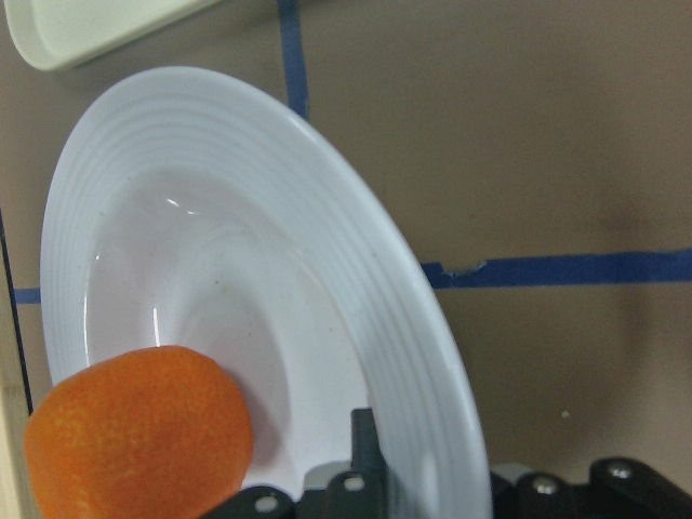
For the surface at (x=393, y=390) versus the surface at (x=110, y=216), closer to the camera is the surface at (x=393, y=390).
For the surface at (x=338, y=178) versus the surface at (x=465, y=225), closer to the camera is the surface at (x=338, y=178).
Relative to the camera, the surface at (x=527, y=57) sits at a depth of 16.2cm.
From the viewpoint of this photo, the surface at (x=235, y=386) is 18.5cm away.
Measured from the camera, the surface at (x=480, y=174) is 17.4cm away.
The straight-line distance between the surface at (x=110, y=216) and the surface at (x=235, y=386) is 7.8cm.
